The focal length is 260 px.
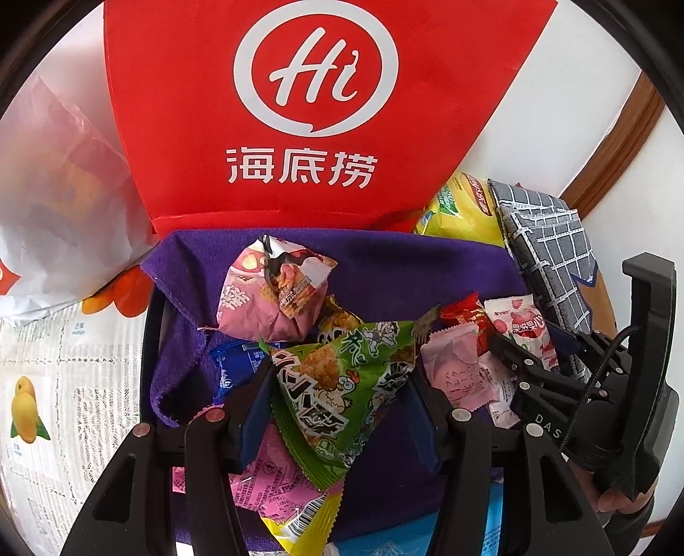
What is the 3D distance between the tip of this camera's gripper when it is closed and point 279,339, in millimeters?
33

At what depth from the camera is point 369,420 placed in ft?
0.326

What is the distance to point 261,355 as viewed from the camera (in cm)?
13.4

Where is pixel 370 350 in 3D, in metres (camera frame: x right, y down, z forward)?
(0.012, 0.019, 0.094)

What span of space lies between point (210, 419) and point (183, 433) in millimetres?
13

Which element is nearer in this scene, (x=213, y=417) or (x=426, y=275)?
(x=213, y=417)

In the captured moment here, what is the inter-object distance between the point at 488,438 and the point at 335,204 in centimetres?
16.8

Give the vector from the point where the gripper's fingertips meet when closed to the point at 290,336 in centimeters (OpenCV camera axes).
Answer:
(-2.5, -1.4, 0.5)

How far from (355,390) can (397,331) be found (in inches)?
1.07

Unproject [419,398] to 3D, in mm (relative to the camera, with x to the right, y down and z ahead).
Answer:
(29, 36, 87)

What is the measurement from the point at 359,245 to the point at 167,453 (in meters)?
0.187

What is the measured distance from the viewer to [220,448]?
0.064m

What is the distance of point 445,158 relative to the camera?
0.152 m

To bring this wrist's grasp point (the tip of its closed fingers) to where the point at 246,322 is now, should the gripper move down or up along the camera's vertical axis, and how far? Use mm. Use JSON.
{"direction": "up", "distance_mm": 23}

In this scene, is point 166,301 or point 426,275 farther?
point 426,275

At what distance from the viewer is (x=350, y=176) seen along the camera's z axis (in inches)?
6.31

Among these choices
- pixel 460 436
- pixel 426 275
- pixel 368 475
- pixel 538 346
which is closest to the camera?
pixel 460 436

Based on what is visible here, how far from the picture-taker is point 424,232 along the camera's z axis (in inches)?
9.15

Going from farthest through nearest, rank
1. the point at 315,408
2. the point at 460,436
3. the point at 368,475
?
the point at 368,475, the point at 315,408, the point at 460,436

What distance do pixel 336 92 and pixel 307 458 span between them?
0.175 meters

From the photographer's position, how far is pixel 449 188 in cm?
24.7

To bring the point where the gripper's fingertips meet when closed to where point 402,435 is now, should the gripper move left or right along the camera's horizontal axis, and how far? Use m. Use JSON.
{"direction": "right", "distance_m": 0.046}

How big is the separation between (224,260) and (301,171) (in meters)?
0.088

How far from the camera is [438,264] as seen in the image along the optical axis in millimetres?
231

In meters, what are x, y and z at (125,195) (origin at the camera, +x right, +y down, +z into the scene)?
(-0.168, -0.081, 0.146)

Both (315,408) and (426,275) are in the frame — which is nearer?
(315,408)

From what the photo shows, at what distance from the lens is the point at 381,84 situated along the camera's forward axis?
10.3 cm
